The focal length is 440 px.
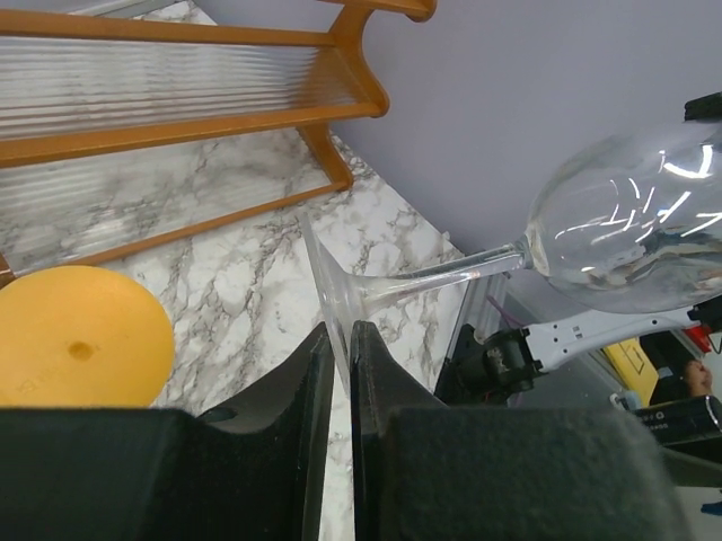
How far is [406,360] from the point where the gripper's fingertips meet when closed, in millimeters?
540

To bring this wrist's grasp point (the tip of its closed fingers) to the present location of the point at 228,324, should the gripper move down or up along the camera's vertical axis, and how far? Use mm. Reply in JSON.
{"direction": "down", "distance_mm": 39}

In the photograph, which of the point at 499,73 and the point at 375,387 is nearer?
the point at 375,387

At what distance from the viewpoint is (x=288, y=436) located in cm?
5.2

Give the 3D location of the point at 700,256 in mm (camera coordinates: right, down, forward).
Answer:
(113, -7, 148)

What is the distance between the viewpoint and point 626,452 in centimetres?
3.2

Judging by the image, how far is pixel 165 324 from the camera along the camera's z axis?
21.1 centimetres

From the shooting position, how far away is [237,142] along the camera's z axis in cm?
66.5

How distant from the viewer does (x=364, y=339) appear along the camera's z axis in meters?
0.123

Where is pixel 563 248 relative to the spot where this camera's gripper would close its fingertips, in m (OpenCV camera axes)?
(0.078, -0.028, 0.009)

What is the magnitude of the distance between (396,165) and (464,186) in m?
0.135

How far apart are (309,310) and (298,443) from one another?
558 mm

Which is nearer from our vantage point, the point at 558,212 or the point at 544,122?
the point at 558,212

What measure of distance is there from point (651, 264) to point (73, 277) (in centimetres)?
23.2

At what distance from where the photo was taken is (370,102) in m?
0.642

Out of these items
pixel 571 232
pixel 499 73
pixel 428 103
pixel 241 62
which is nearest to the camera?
pixel 571 232

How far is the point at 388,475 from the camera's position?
31mm

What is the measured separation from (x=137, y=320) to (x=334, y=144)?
58.6cm

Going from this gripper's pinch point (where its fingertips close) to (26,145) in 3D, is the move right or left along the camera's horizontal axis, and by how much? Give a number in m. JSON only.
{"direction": "left", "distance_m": 0.246}

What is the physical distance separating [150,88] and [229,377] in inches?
14.48

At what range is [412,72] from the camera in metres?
0.728

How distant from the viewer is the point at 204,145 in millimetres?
626

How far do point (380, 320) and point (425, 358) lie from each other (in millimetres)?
97

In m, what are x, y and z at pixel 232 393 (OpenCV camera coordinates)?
(-0.149, 0.133, 0.498)

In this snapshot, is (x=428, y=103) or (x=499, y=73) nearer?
(x=499, y=73)

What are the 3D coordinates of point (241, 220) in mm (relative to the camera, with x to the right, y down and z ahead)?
(-170, -77, 609)

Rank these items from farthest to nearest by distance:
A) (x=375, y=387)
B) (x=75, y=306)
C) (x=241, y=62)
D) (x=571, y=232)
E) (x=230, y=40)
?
1. (x=241, y=62)
2. (x=230, y=40)
3. (x=75, y=306)
4. (x=571, y=232)
5. (x=375, y=387)
